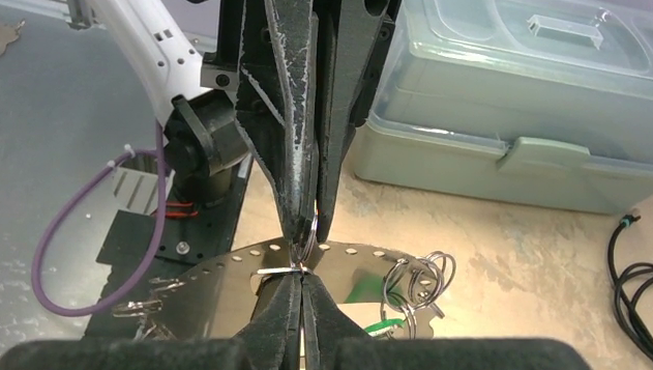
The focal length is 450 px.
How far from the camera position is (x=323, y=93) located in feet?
0.486

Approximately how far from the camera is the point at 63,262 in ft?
1.428

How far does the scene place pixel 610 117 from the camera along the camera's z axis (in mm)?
508

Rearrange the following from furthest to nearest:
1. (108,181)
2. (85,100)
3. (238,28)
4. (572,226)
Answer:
(572,226)
(85,100)
(108,181)
(238,28)

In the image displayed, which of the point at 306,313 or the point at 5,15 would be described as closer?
the point at 306,313

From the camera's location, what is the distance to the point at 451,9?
494 millimetres

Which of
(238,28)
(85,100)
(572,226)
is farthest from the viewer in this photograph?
(572,226)

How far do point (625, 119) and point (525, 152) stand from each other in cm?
11.6

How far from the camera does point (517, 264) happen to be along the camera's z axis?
568 mm

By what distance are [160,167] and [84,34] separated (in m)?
0.339

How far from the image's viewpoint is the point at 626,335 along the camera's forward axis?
1.769ft

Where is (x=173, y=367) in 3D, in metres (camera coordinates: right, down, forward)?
(-0.011, 0.014, 0.033)

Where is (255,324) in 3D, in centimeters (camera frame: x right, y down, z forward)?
(-1.5, 2.9, 9.3)

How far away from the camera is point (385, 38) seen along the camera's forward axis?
0.612 feet

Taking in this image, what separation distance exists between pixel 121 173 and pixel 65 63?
0.696 feet

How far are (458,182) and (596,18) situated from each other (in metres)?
0.256

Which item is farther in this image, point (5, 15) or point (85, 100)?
point (5, 15)

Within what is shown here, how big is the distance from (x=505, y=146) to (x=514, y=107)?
0.050 m

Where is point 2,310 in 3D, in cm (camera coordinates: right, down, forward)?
(-29.8, 11.5, 39.6)

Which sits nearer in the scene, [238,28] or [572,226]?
[238,28]

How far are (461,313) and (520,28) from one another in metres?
0.321

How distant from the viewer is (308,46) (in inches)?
5.69

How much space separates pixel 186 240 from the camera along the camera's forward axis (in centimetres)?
47.7
